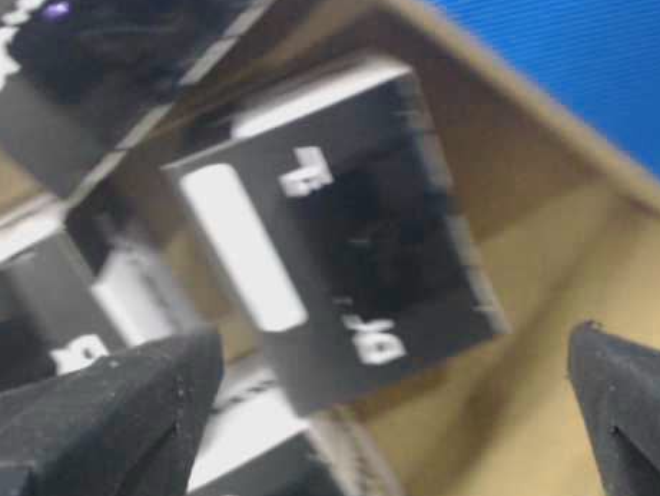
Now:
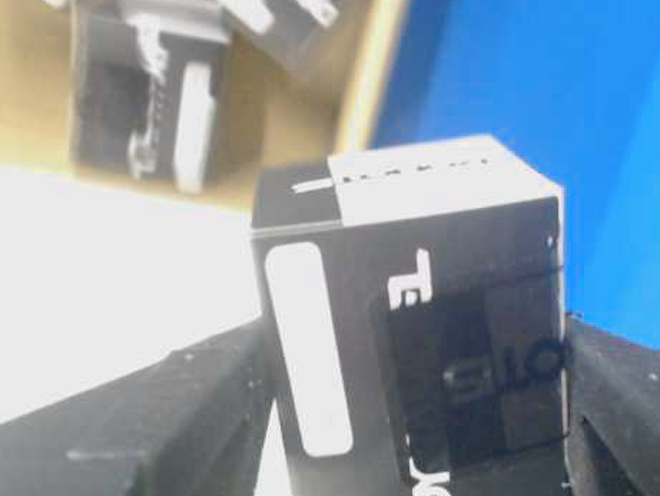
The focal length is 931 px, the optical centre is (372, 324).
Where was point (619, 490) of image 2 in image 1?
on the gripper
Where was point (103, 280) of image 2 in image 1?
out of view
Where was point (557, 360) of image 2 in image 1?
moved
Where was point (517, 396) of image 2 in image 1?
moved
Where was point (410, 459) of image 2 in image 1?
moved
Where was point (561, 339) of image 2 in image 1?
moved
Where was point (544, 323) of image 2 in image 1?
moved
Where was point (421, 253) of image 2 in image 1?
moved
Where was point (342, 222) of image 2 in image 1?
moved
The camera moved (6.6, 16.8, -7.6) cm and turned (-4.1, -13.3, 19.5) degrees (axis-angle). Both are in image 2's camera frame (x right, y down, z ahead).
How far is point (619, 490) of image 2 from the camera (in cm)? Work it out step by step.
Match in image 1: it moves with the camera, so can't triangulate
Depth ~ 13.1 cm
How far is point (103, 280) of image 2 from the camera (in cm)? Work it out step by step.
Match in image 1: out of view, so can't triangulate
Depth ~ 38.4 cm
